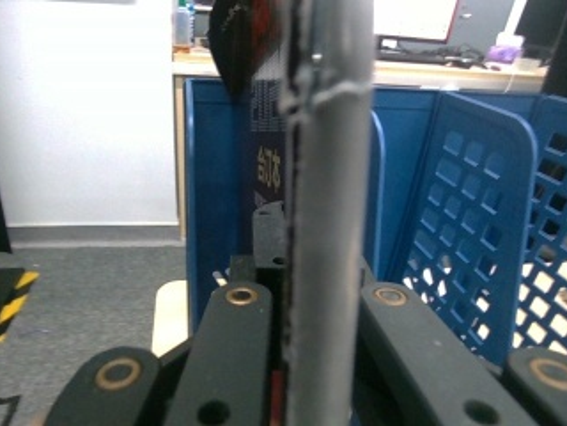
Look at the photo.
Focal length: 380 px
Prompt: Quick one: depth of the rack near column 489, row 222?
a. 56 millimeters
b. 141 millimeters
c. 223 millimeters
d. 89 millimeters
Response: c

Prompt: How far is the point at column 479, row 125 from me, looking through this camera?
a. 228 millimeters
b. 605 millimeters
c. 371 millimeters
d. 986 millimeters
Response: a

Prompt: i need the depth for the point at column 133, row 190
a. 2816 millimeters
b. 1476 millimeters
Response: b

